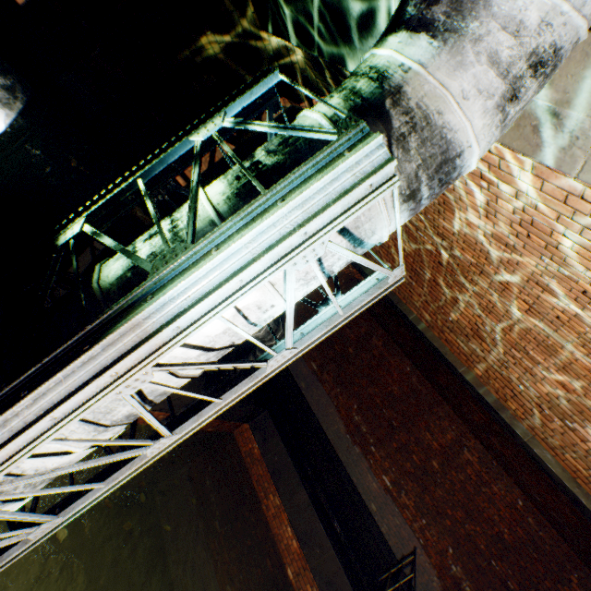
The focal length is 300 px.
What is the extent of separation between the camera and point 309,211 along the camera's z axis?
0.81 meters

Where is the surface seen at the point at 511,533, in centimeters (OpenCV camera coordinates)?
(549, 605, 752)

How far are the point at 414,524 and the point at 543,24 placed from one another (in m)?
10.6

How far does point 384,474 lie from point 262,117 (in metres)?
9.89

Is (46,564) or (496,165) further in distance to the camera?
(46,564)

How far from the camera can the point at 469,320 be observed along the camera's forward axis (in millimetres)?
4430

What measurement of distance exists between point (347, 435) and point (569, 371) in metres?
7.66

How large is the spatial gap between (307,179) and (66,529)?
5.19m

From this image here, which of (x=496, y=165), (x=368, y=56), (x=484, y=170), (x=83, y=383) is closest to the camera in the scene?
(x=83, y=383)

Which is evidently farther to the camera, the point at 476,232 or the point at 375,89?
the point at 476,232

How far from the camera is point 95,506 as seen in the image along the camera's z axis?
7.19 m

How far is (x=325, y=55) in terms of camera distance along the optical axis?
2.58 metres

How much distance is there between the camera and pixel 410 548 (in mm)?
8055

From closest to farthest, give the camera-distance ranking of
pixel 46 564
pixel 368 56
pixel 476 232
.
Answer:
pixel 368 56 → pixel 476 232 → pixel 46 564

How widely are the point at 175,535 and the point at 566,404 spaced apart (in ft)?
31.5

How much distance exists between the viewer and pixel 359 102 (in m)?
1.01

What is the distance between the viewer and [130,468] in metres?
1.35

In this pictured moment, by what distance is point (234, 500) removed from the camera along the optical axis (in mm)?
8016

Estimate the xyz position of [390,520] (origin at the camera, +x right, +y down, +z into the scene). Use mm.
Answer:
(2710, 6438, 8461)

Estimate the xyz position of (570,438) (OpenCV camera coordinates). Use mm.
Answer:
(3543, 1840, 3811)

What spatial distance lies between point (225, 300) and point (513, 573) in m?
10.8

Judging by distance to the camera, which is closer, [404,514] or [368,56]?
[368,56]

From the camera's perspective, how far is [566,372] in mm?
3291
